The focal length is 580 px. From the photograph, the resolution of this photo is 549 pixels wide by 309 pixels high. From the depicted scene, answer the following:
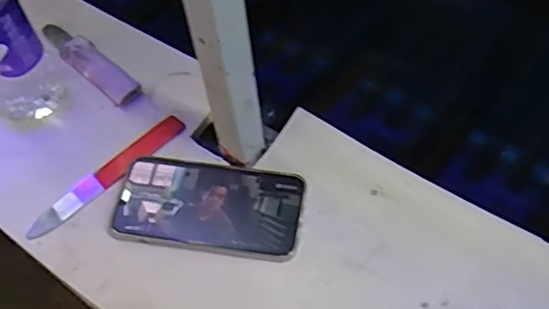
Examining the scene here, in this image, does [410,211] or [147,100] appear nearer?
[410,211]

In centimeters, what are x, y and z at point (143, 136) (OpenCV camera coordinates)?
(-12.5, -1.7, 55.3)

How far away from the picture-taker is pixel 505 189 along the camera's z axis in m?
0.584

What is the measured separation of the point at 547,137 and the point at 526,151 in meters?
0.029

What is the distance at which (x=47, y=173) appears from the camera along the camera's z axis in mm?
539

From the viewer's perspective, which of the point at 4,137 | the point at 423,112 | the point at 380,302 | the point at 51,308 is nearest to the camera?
the point at 380,302

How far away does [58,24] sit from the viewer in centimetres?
66.6

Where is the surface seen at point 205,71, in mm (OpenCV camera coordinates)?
(-52, -63, 442)

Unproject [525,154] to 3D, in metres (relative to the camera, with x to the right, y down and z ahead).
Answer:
(0.261, 0.000, 0.606)

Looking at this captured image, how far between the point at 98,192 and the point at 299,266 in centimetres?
19.4

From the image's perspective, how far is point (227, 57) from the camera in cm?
41.6

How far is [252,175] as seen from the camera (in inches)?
20.25

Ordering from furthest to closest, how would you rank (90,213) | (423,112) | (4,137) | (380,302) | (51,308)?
(51,308) > (423,112) > (4,137) > (90,213) > (380,302)

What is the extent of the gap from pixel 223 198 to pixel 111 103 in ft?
0.541

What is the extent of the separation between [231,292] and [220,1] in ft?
0.738

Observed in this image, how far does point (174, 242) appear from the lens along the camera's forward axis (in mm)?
486

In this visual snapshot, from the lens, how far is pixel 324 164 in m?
0.517

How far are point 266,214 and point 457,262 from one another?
160 millimetres

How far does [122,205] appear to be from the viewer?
19.75 inches

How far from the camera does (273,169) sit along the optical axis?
0.520 meters

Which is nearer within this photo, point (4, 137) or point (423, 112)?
point (4, 137)

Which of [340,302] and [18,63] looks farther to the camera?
[18,63]

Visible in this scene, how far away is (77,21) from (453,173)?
44.7 centimetres
